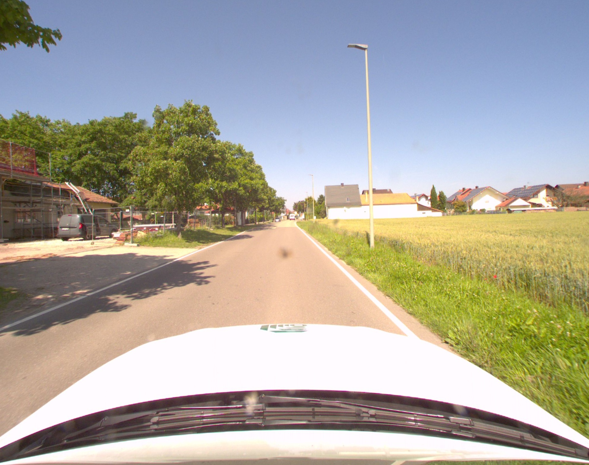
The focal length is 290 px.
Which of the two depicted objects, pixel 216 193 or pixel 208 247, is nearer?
pixel 208 247

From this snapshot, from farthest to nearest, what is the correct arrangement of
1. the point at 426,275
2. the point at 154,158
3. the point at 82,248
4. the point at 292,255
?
the point at 154,158
the point at 82,248
the point at 292,255
the point at 426,275

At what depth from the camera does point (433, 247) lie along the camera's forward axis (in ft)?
28.5

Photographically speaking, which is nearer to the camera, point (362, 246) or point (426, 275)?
point (426, 275)

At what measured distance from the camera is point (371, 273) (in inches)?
280

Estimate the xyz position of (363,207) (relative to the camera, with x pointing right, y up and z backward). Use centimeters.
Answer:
(1848, 683, -7835)

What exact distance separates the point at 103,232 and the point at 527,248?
78.0 feet

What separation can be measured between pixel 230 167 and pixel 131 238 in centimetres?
1430

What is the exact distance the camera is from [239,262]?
962 centimetres

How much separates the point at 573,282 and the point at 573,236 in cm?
896

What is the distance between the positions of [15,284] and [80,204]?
2678cm

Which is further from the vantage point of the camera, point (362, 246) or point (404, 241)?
point (362, 246)

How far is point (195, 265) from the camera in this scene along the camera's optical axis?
9208 mm

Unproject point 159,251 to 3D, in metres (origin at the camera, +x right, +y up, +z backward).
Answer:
(-6.05, -0.85, -12.54)

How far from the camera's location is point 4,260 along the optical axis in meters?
9.20

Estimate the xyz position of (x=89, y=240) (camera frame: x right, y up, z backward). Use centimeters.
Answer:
(-1409, -56, -1900)

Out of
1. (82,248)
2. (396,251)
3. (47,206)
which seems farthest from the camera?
(47,206)

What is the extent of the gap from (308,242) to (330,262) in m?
6.90

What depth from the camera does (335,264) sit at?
892cm

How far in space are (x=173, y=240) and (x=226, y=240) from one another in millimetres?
3685

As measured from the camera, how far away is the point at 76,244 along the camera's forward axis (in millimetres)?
16160

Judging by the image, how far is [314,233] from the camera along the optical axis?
21680 millimetres

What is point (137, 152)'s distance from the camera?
599 inches
